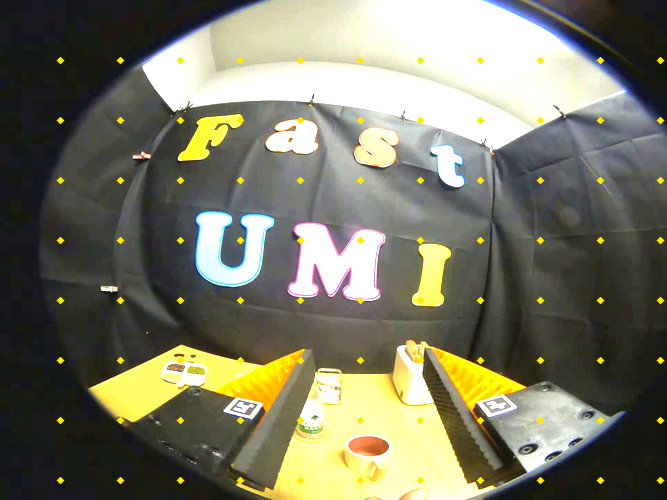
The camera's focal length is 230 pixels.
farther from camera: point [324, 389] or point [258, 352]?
point [258, 352]
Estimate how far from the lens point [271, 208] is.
843 millimetres
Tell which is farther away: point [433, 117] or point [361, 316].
point [433, 117]
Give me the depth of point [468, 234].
920 millimetres
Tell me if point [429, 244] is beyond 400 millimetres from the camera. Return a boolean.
true
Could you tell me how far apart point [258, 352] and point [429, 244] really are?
856 millimetres
